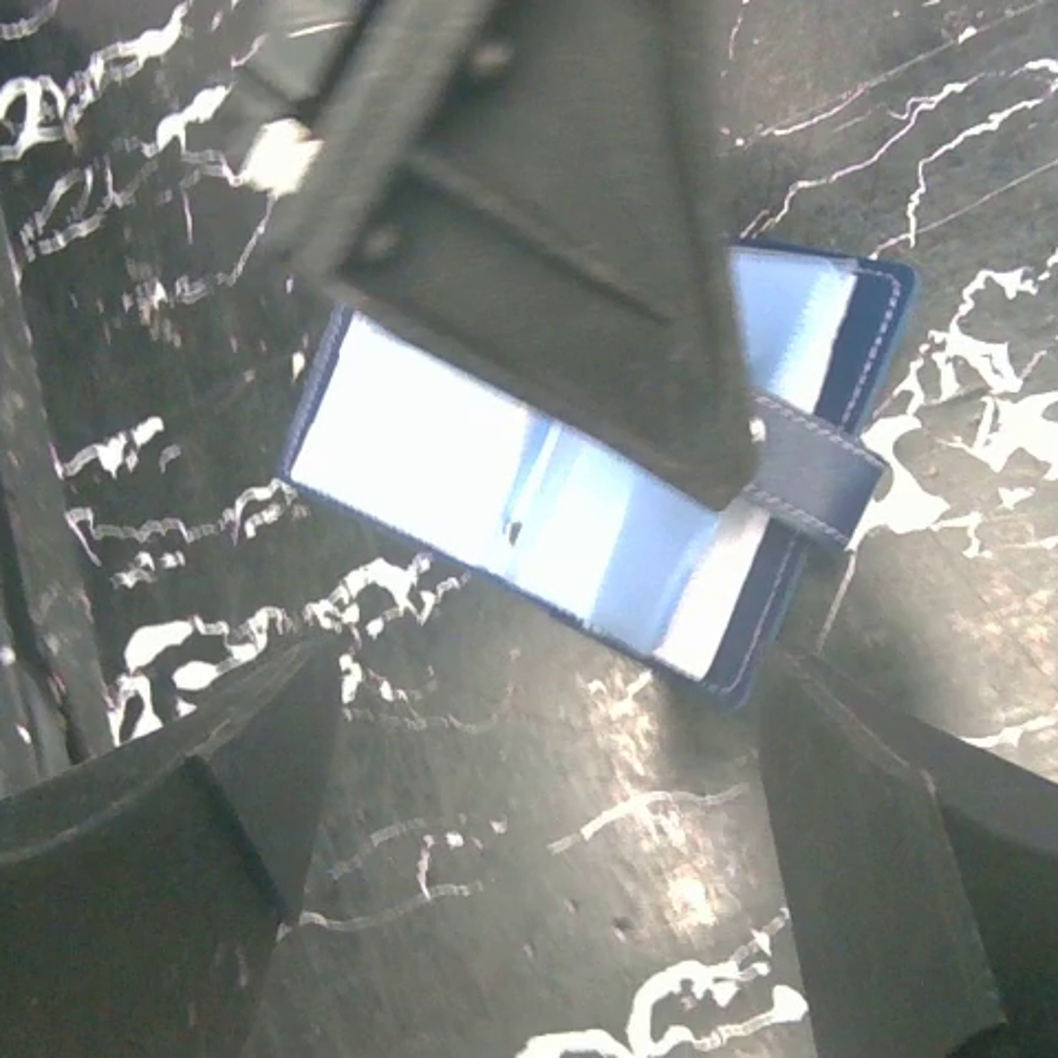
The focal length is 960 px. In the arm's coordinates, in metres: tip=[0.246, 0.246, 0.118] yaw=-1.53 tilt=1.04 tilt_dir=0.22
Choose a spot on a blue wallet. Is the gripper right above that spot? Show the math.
Blue wallet: at (662, 571)
Going straight down, the gripper lands at: (627, 659)
Offset right in the image ≈ 0.010 m
Offset up in the image ≈ 0.021 m
Image right, in the arm's axes = (cos(yaw), sin(yaw)) = (cos(-1.53), sin(-1.53)) = (0.041, -0.999)
Image up, in the arm's axes = (-sin(yaw), cos(yaw)) = (0.999, 0.041)
Move = offset right · image right + offset up · image up = 0.010 · (0.041, -0.999) + 0.021 · (0.999, 0.041) = (0.021, -0.009) m
Target = tip + move = (0.246, 0.246) + (0.021, -0.009) = (0.267, 0.237) m
Distance to move = √(0.021² + (-0.009)²) = 0.023 m
Lined up (within 0.02 m)? 0.023 ≥ 0.02, so no
